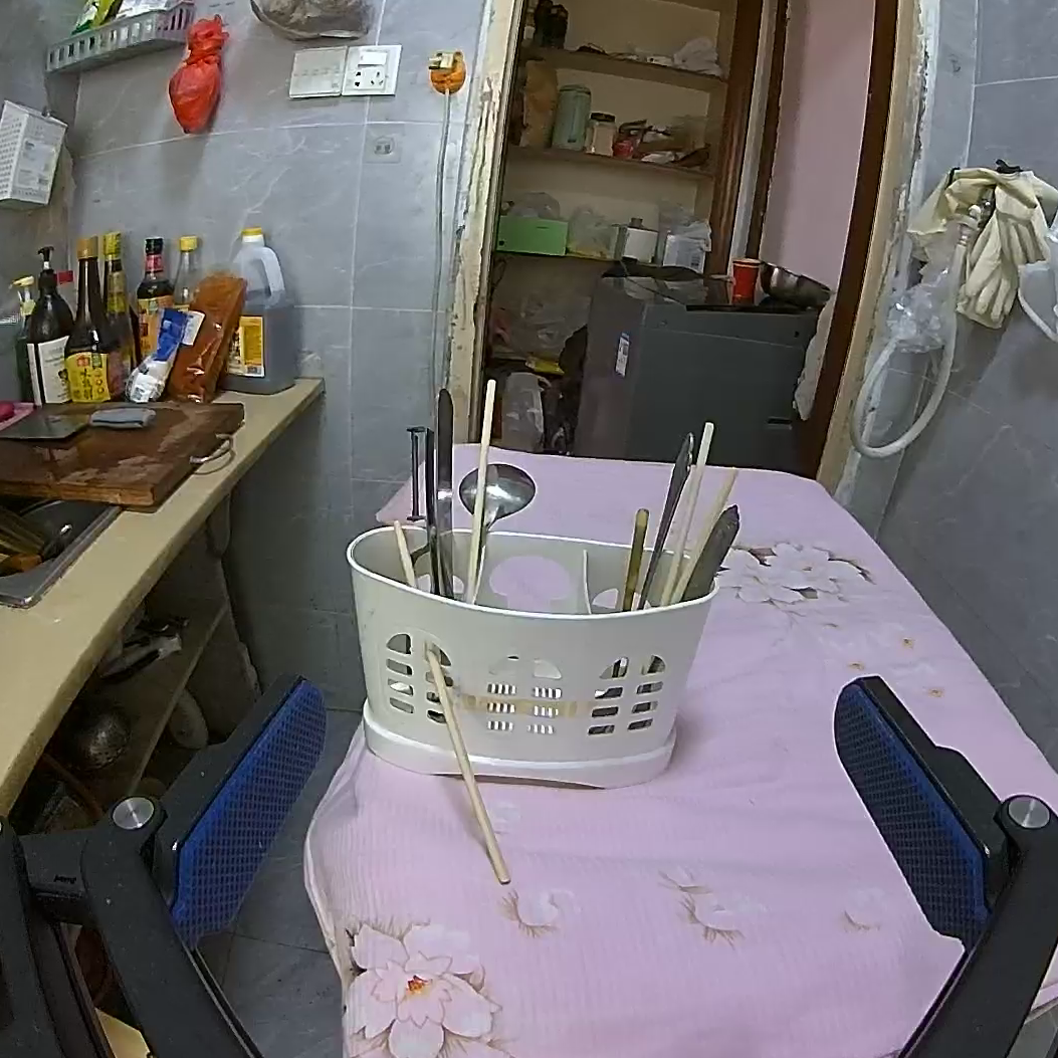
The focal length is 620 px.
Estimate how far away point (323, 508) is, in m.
1.043
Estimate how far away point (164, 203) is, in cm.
76.3
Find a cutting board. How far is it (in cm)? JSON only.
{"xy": [130, 469], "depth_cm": 52.7}
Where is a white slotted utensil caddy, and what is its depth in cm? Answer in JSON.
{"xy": [566, 691], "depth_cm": 30.0}
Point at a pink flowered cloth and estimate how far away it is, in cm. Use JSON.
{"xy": [716, 931], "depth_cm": 22.6}
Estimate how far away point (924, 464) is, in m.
1.026
